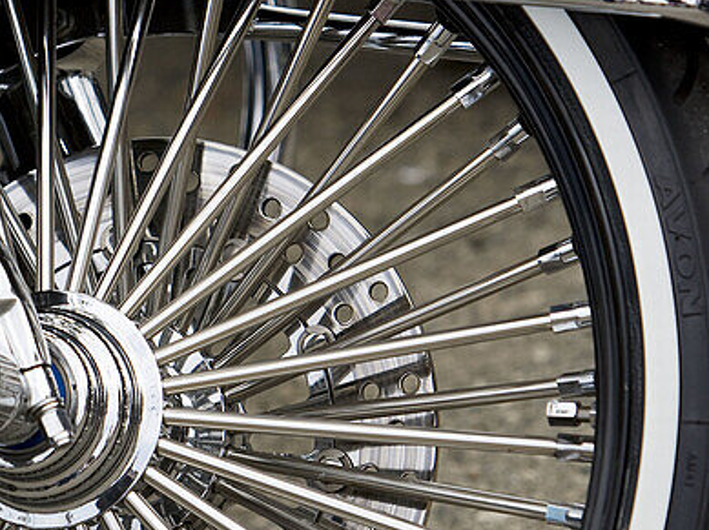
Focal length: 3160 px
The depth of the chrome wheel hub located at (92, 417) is 1.4 metres.
